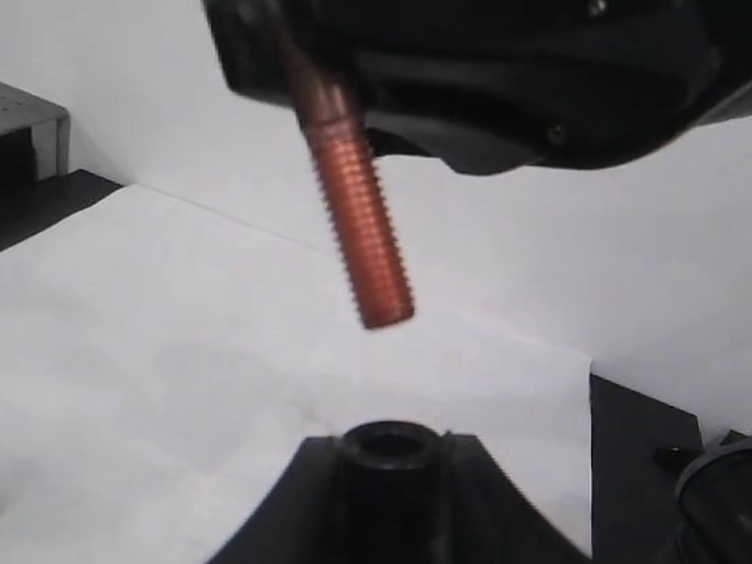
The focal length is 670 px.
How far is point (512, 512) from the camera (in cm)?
8.9
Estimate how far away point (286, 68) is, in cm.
10.5
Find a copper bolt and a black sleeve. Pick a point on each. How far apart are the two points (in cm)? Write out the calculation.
Copper bolt: at (353, 205), depth ≈ 10.3 cm
Black sleeve: at (387, 546), depth ≈ 10.3 cm
Offset in the image plane ≈ 5.2 cm
Depth offset = 10.3 − 10.3 = 0.0 cm
Total distance = √(offset in the image plane² + depth offset²) = √(5.2² + 0.0²) = 5.2 cm
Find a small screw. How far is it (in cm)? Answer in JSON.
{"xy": [555, 134], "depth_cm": 14.0}
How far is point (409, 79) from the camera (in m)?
0.116
